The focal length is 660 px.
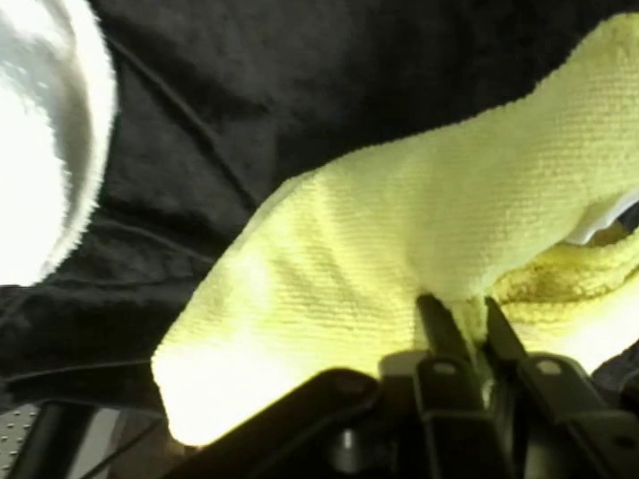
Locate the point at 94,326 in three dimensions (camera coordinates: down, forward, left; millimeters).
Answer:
(48, 363, 123)

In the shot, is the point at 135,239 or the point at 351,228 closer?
the point at 351,228

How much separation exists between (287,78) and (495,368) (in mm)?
177

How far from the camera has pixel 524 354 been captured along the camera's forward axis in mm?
134

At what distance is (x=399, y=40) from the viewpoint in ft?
0.869

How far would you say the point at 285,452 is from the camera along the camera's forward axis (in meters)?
0.101

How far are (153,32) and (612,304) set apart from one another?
0.206m

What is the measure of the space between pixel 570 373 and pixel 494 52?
0.174m

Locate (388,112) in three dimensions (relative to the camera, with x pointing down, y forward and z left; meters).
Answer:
(-0.055, 0.284, -0.030)

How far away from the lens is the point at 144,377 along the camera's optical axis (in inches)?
14.23

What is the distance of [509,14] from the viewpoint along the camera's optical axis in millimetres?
255

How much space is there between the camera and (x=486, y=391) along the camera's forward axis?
0.140 meters

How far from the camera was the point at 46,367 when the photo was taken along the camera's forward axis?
359 mm

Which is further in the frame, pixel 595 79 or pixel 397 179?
pixel 397 179

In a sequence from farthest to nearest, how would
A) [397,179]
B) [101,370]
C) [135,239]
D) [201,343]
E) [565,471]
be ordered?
1. [101,370]
2. [135,239]
3. [201,343]
4. [397,179]
5. [565,471]

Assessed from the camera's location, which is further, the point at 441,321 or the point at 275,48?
the point at 275,48

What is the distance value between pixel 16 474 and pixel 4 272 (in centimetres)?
10.0

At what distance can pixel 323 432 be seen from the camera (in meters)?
0.106

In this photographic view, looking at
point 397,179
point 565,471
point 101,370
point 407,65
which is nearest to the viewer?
point 565,471

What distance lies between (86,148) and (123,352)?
0.393ft

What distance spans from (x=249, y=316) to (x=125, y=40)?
0.152m

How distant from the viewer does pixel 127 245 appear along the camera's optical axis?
1.084ft

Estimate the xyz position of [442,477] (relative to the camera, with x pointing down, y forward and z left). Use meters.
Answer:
(0.032, 0.088, -0.017)
